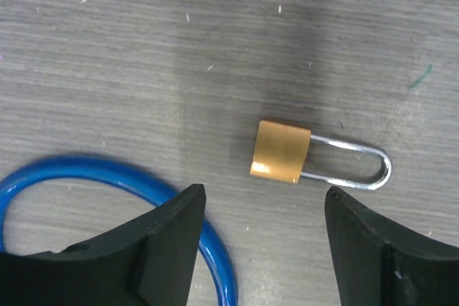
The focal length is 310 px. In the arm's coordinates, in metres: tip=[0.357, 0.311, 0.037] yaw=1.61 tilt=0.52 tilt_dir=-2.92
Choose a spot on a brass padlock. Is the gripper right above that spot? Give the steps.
Brass padlock: at (280, 151)
Spot straight below the gripper: (264, 182)
Offset right in the picture ≈ 0.008 m
Offset up in the picture ≈ 0.019 m
Picture right, in the arm's axes = (cos(yaw), sin(yaw)) = (cos(1.61), sin(1.61)) = (-0.039, 0.999)
Picture up, in the arm's axes = (-sin(yaw), cos(yaw)) = (-0.999, -0.039)
Move = offset right * picture right + offset up * picture up = 0.008 * (-0.039, 0.999) + 0.019 * (-0.999, -0.039) = (-0.019, 0.007) m
Target = tip + move = (0.357, 0.311) + (-0.019, 0.007) = (0.338, 0.318) m
Length of the move = sqrt((-0.019)^2 + 0.007^2) = 0.02025 m
Lined up (within 0.02 m)? 0.02025 >= 0.02, so no
